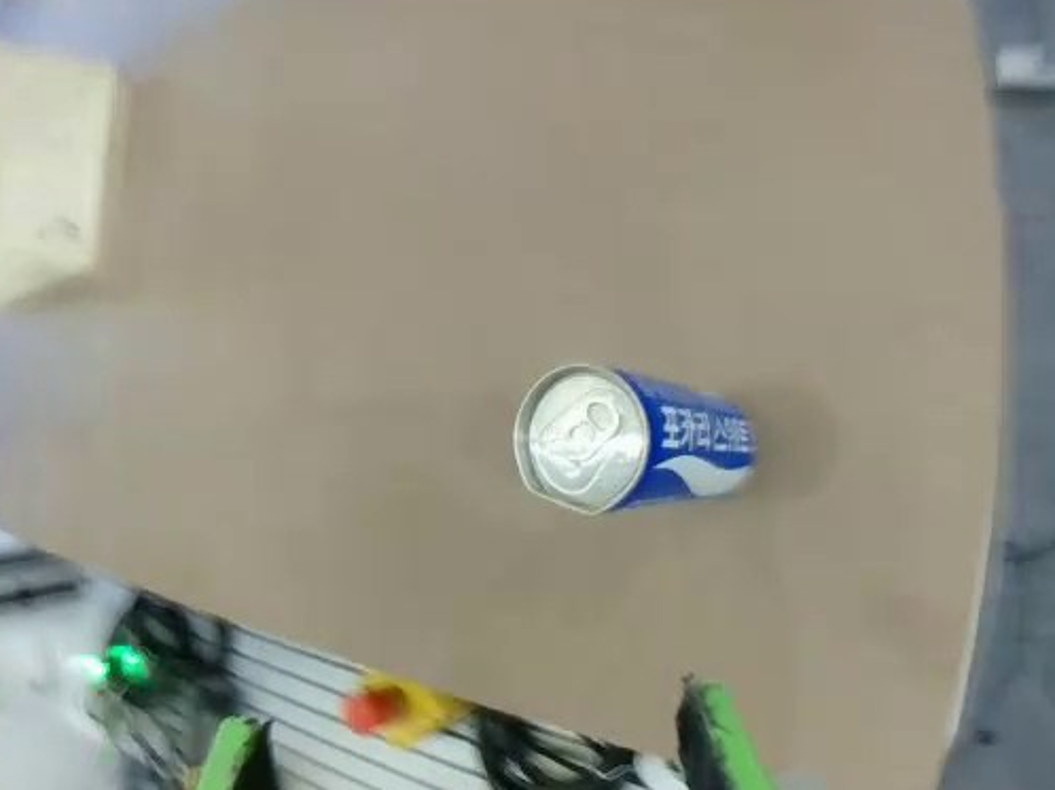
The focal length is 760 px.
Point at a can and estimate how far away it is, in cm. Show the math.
Location: (606, 439)
Opposite edges: (619, 506), (650, 380)
Apparent span = sqrt((650 - 619)^2 + (506 - 380)^2) = 130 px
True span: about 4.8 cm
Distance = focal length * true span / apparent span = 760 * 4.8 / 130 = 28.1 cm
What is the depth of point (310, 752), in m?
0.79
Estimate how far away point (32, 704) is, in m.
0.86
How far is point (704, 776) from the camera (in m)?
0.15
